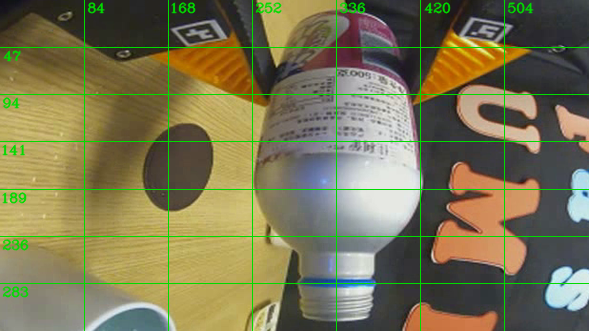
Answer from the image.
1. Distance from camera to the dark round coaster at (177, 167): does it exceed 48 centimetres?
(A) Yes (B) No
B
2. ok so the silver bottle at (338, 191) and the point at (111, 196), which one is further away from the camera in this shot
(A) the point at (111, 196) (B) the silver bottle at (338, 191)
A
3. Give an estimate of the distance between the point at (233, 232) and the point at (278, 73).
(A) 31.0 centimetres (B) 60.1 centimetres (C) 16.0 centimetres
A
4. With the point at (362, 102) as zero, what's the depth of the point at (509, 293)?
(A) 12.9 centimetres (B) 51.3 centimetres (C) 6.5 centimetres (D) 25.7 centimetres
B
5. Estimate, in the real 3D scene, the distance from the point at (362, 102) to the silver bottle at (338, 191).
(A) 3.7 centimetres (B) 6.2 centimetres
A
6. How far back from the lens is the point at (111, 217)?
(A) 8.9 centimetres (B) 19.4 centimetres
B
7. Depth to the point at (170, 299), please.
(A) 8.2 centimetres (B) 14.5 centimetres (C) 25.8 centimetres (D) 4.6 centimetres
C
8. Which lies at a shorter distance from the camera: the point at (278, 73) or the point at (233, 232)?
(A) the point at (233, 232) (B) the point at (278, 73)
B
